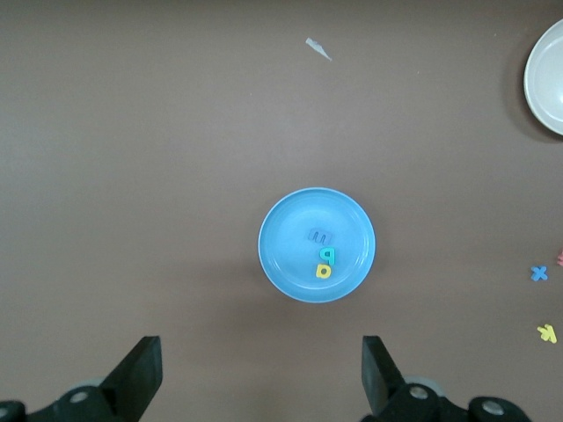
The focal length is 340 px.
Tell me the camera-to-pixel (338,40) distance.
Somewhere near 56.7 centimetres.
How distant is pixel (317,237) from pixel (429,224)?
They're about 19.8 centimetres apart.
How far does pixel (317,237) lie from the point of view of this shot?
Somewhere near 59.1 centimetres.
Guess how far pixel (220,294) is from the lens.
60.8 centimetres, roughly.
